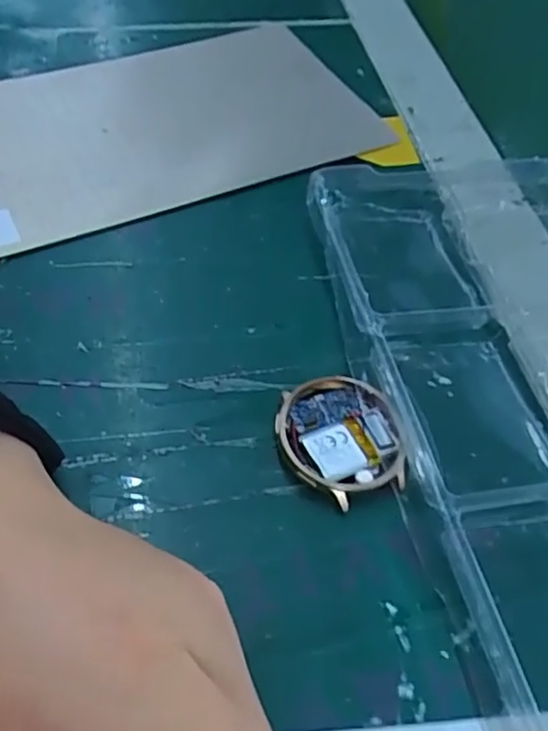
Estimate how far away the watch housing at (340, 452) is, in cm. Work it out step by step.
Endpoints: (343, 375), (343, 513)
Actual size ≈ 4.8 cm
Size in the image = 513 - 375 = 138 px
Focal length ≈ 650 px
Distance from the camera = focal length * actual size / size in the image = 650 * 4.8 / 138 = 22.6 cm
